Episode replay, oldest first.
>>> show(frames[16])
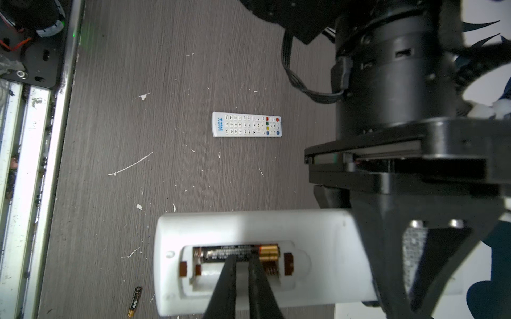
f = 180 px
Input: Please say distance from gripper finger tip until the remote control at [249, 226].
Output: roughly 1.8 cm
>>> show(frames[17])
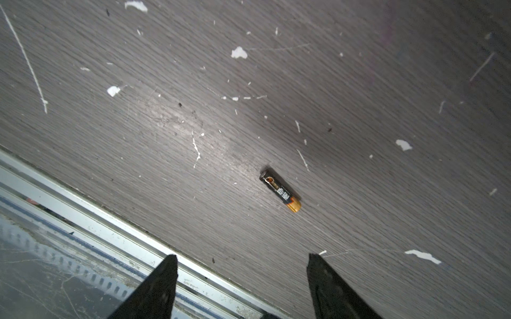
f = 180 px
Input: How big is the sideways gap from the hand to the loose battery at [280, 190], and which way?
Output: Estimate: 3.2 cm to the right.
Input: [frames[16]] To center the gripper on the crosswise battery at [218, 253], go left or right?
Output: Confirmed: left.
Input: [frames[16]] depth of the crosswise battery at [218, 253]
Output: I'd estimate 9.5 cm.
